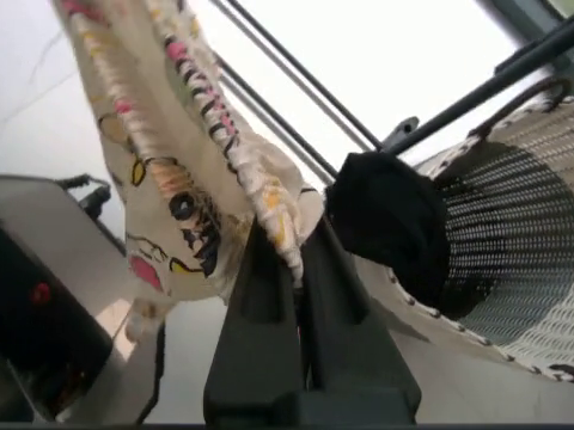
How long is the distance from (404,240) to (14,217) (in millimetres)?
537

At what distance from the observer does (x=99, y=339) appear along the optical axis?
20.89 inches

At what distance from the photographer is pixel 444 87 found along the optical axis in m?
1.11

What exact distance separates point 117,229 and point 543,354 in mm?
785

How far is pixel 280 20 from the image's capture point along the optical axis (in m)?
1.01

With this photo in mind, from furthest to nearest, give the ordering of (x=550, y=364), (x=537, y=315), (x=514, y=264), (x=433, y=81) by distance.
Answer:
(x=433, y=81)
(x=514, y=264)
(x=537, y=315)
(x=550, y=364)

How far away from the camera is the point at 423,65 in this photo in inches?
43.75

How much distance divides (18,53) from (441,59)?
108.6 cm

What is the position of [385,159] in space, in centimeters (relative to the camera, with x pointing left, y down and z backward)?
(-11.3, -6.4, -45.7)

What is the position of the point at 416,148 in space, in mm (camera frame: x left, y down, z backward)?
(-337, -173, -1045)

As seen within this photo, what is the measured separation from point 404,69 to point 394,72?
3.6 cm

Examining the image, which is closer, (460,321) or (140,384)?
(140,384)

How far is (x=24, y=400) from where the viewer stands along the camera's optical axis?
0.34 metres

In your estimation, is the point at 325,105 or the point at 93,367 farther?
the point at 325,105

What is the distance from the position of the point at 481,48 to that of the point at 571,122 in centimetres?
67.5

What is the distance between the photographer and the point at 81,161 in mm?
803

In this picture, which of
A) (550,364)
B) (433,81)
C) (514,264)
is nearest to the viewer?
(550,364)

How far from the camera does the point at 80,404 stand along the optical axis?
51.6 cm

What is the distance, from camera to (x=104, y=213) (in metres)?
0.80

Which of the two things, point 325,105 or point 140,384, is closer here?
point 140,384

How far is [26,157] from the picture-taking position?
76.8cm

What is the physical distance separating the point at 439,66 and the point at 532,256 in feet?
1.94

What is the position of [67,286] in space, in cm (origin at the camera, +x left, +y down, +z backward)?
(31.5, 10.3, -53.0)
